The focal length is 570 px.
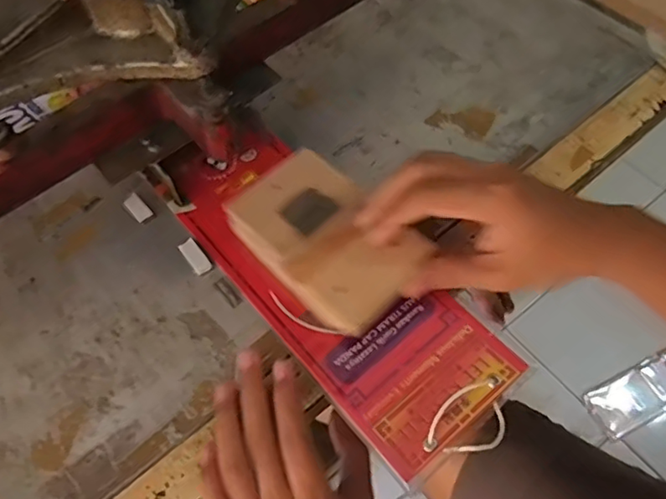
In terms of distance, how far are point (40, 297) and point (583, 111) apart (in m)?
0.452

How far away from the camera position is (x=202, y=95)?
36.2cm

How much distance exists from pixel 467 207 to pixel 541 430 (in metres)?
0.330

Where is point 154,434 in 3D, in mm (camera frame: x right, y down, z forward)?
(-113, 116, 363)

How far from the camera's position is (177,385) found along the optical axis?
1.233 feet

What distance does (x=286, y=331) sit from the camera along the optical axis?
0.387 m

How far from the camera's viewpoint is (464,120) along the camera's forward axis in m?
0.476

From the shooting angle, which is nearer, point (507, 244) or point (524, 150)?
point (507, 244)

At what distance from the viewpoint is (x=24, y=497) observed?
0.345 metres

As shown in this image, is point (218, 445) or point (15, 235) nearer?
point (218, 445)

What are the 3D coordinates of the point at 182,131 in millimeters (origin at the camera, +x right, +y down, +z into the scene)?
(-112, -88, 422)

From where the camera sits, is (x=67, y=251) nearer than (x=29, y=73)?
No

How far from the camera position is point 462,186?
1.150 ft

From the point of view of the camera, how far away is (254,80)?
1.517 feet

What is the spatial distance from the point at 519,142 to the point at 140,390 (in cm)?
33.9

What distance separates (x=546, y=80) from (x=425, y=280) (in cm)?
24.5

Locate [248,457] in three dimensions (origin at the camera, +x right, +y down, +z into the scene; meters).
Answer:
(-0.051, 0.124, 0.344)

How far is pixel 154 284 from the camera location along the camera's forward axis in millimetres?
416

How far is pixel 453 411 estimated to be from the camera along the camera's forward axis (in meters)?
0.349

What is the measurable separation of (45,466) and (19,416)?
1.61 inches

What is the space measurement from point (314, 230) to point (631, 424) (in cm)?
115.0

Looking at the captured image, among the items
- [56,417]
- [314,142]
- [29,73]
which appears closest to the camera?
[29,73]

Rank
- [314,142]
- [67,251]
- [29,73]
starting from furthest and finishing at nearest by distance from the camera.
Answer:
[314,142], [67,251], [29,73]
